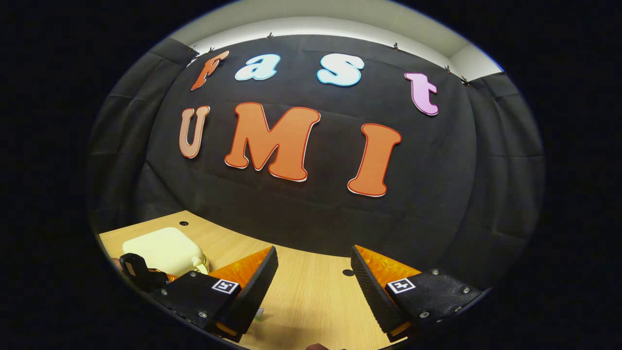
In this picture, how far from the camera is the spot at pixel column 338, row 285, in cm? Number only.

44.6

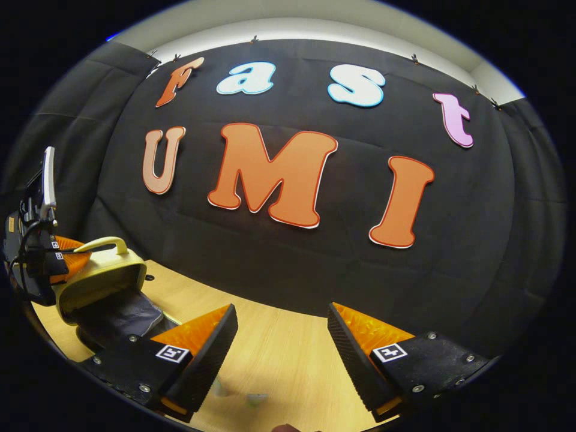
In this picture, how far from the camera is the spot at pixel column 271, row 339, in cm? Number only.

46.8

